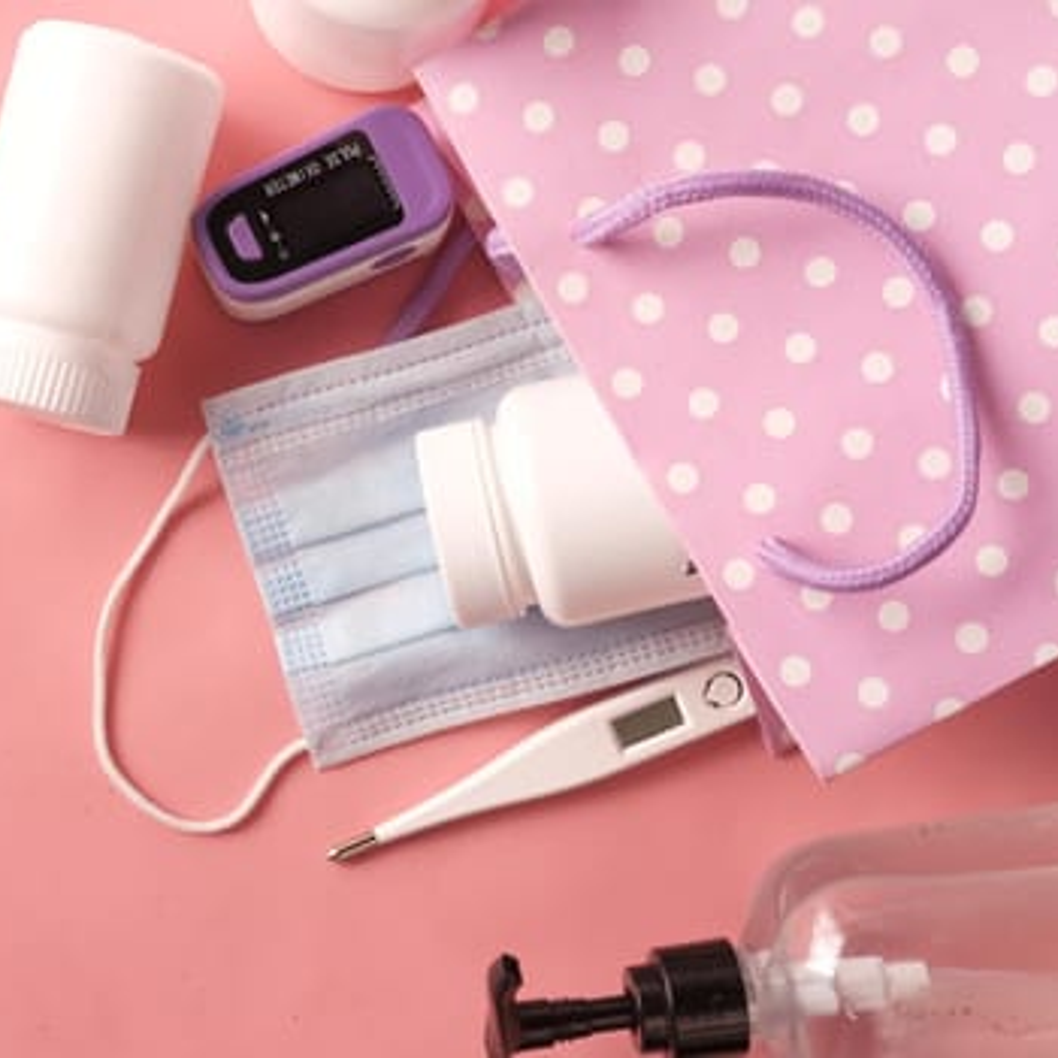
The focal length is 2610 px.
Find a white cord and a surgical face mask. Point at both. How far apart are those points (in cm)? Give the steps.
White cord: pixel (104, 681), depth: about 65.7 cm
Surgical face mask: pixel (382, 554), depth: about 66.0 cm
Difference in the image plane: about 7.7 cm
Depth difference = 66.0 - 65.7 = 0.3 cm
Straight-line distance = sqrt(difference in the image plane^2 + depth difference^2) = sqrt(7.7^2 + 0.3^2) = 7.7 cm
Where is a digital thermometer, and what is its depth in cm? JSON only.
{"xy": [581, 748], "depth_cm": 65.0}
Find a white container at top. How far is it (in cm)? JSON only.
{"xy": [80, 222], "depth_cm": 61.5}
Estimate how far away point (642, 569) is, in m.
0.616
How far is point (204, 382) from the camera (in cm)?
66.3
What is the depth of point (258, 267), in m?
0.639
